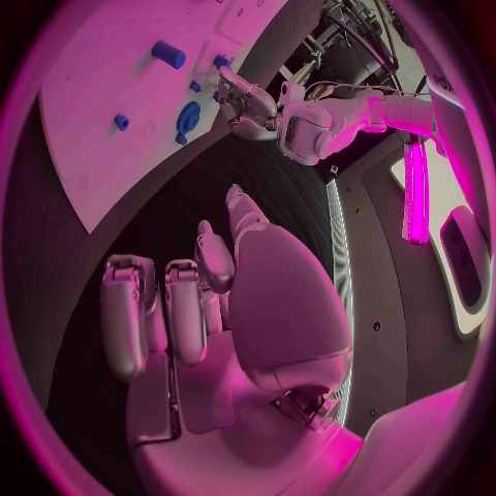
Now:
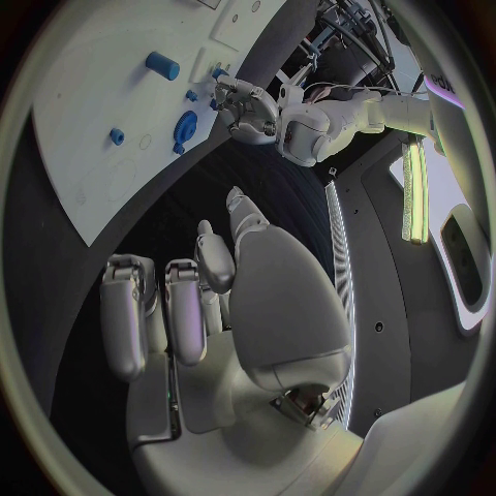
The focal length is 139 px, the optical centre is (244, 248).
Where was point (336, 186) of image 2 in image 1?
[337, 184]
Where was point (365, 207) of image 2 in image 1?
[366, 206]
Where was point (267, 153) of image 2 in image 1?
[268, 148]
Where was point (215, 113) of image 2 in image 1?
[217, 105]
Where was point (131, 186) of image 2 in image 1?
[134, 174]
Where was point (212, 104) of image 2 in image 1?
[215, 96]
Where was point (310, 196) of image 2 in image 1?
[311, 194]
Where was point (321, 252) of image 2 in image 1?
[321, 251]
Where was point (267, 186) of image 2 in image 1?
[268, 182]
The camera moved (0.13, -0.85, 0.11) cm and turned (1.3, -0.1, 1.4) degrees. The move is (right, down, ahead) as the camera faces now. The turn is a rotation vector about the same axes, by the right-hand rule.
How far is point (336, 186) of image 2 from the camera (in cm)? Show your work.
Match in image 1: (337, 184)
Lens distortion: too large to triangulate
Depth ≈ 219.4 cm
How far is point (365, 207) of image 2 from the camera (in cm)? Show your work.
Match in image 1: (366, 206)
Lens distortion: too large to triangulate
Depth ≈ 142.7 cm
